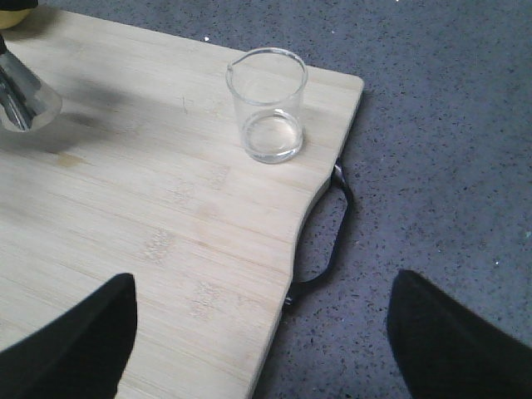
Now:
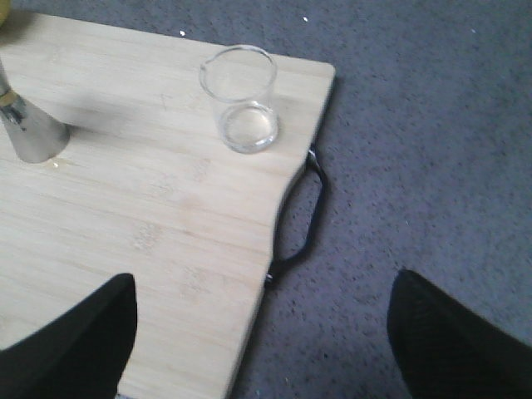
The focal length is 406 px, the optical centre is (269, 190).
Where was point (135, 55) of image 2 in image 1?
[158, 56]
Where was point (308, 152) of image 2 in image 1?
[334, 167]
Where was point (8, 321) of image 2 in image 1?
[2, 328]
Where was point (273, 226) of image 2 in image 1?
[295, 243]
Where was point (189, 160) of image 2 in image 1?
[208, 168]
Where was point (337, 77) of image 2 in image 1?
[364, 92]
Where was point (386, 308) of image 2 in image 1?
on the gripper
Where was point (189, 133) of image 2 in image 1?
[210, 139]
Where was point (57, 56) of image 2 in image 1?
[77, 52]
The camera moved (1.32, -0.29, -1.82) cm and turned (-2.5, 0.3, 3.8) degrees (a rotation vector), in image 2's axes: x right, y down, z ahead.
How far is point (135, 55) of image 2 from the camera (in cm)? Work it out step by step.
Match in image 1: (158, 56)
Lens distortion: small
Corrected for the turn = (158, 56) rotated by (2.5, -0.3, -3.8) degrees = (145, 44)
Disparity in y = 44 − 55 = -11 px
Pixels from centre = 44 − 190 = -146 px
Depth = (focal length × move down − pixels from centre × move ahead) ÷ disparity = (406 × (-0.29) − (-146) × (-1.82)) ÷ (-11) = (-117.74 − 265.72) ÷ (-11) = -383.46 ÷ (-11) = 34.9 cm
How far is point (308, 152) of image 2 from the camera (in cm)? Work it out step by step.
Match in image 1: (334, 167)
Lens distortion: small
Corrected for the turn = (334, 167) rotated by (2.5, -0.3, -3.8) degrees = (330, 145)
Disparity in x = 330 − 308 = 22 px
Pixels from centre = 330 − 269 = 61 px
Depth = (focal length × move right − pixels from centre × move ahead) ÷ disparity = (406 × 1.32 − 61 × (-1.82)) ÷ 22 = (535.92 − (-111.02)) ÷ 22 = 646.94 ÷ 22 = 29.4 cm
